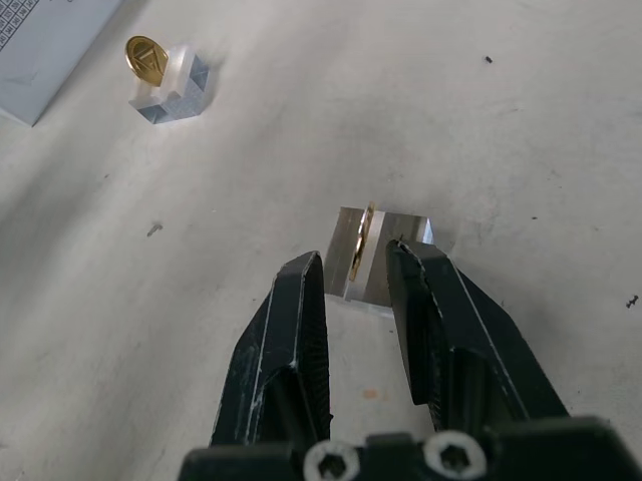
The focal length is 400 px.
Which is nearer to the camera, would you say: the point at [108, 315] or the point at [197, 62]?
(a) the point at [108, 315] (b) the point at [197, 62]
a

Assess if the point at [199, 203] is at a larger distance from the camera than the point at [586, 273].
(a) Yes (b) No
a

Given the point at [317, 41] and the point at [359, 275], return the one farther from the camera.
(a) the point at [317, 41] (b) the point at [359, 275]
a

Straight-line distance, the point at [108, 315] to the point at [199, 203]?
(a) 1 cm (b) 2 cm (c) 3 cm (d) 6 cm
d

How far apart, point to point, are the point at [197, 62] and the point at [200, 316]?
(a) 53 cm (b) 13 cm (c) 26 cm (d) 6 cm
b

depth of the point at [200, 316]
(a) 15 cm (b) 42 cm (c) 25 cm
a

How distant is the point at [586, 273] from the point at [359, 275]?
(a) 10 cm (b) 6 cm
b

